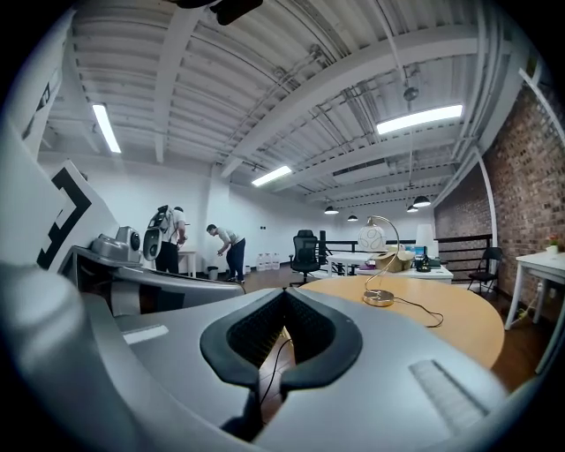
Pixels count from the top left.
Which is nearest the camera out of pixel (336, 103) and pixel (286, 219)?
The nearer one is pixel (336, 103).
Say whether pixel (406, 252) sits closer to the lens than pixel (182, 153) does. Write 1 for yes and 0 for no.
1
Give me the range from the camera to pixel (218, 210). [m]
Pixel (218, 210) sits about 3.29 m away.
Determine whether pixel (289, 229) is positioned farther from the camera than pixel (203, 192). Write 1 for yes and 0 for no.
1
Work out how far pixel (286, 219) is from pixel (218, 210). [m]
Around 2.58 m.
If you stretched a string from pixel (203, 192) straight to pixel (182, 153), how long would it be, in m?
Around 1.18 m.
